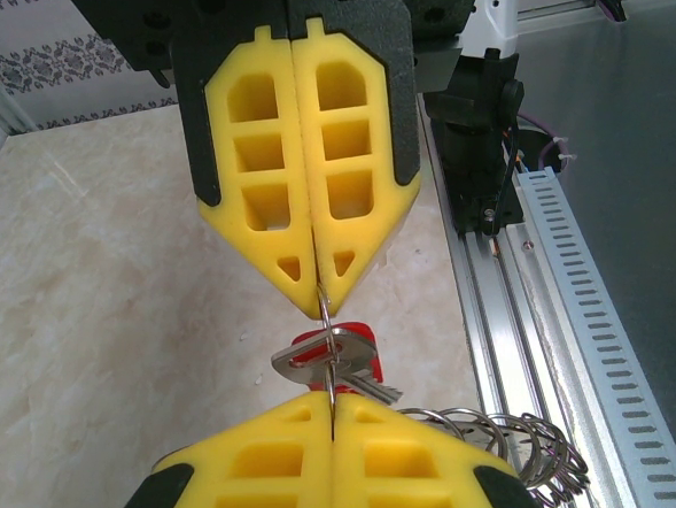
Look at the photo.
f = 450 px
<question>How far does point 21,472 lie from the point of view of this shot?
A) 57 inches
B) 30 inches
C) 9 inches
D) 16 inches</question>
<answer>D</answer>
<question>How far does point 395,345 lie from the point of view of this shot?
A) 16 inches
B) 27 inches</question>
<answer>A</answer>
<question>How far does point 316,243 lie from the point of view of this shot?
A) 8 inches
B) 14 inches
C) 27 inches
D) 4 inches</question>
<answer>D</answer>
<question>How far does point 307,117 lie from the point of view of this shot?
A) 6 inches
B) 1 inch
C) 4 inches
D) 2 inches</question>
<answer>C</answer>
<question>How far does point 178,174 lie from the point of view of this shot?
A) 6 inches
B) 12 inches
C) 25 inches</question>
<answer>C</answer>
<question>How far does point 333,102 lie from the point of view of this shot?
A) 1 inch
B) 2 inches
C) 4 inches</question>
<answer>C</answer>
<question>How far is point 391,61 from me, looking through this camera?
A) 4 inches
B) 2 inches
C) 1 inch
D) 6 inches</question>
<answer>A</answer>
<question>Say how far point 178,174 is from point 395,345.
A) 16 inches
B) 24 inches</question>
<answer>A</answer>
